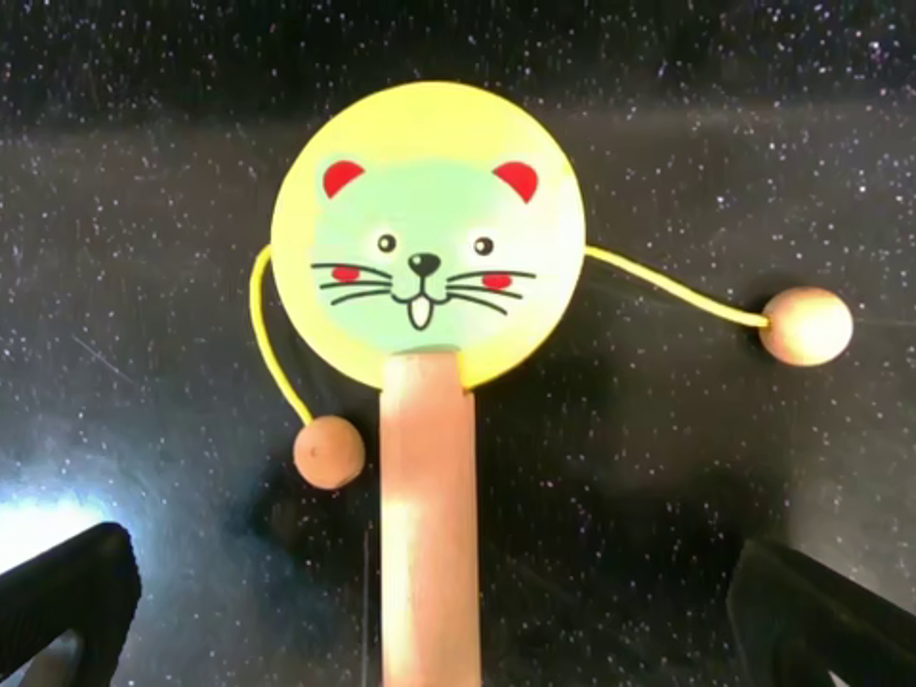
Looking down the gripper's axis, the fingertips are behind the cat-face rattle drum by 1.2 centimetres.
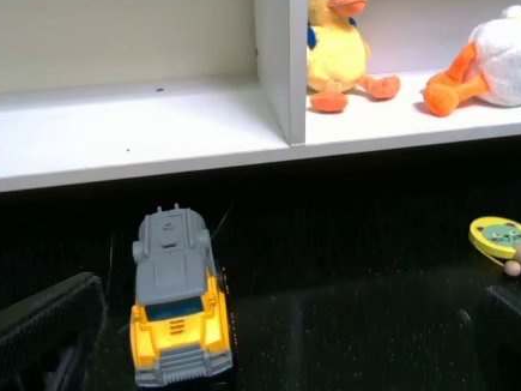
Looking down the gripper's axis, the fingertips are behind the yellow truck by 8.8 centimetres.
